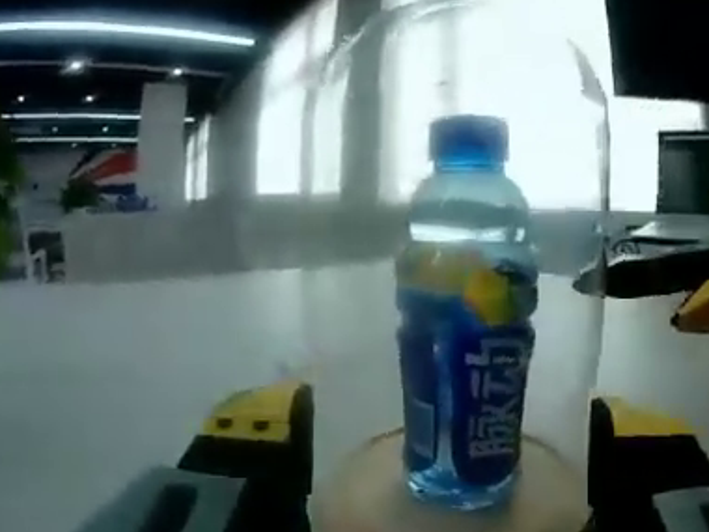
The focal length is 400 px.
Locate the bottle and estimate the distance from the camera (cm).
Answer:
[467, 312], 16.1 cm

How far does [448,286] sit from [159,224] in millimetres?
1004

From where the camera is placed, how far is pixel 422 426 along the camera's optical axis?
18.3cm

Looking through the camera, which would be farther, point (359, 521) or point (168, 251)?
point (168, 251)

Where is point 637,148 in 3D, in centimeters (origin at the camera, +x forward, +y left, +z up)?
(103.5, -93.6, 39.2)

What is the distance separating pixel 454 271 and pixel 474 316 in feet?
0.07

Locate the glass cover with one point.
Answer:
(448, 193)

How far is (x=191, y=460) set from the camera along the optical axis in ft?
0.26

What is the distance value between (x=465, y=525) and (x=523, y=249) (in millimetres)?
155

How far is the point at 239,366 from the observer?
18.32 inches

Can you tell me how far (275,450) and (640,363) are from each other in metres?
0.47

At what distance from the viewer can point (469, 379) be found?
165 mm

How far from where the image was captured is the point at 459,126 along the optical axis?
162 mm

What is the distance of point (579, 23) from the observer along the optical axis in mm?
1129

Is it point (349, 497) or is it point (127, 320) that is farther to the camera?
point (127, 320)

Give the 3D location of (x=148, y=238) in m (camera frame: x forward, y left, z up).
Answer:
(0.961, 0.564, 0.059)

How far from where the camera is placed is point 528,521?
0.558 ft

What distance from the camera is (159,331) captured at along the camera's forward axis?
58.5 cm
